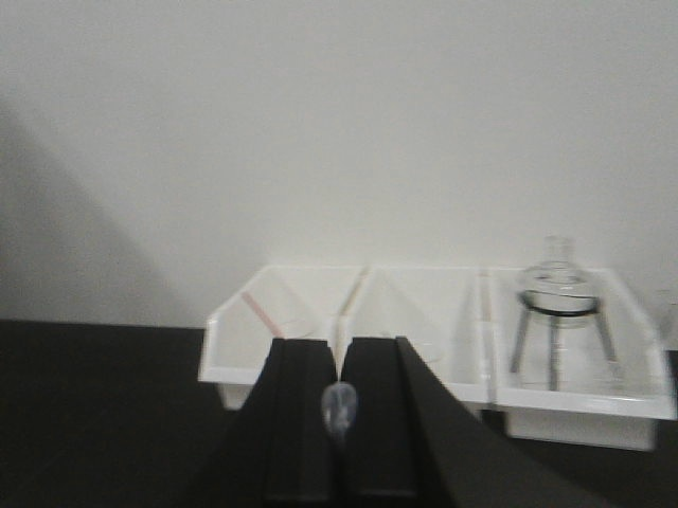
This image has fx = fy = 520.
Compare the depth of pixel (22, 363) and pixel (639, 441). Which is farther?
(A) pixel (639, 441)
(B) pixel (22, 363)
B

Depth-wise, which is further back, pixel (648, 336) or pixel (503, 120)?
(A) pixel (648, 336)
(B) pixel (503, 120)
B

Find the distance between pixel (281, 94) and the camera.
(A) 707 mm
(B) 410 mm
A

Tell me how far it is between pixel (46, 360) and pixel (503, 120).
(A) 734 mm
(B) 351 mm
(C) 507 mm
A

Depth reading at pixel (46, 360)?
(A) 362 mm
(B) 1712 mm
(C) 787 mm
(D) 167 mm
C

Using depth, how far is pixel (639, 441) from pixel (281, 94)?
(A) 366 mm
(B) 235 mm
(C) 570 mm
C

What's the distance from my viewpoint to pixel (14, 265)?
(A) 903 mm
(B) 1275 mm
A

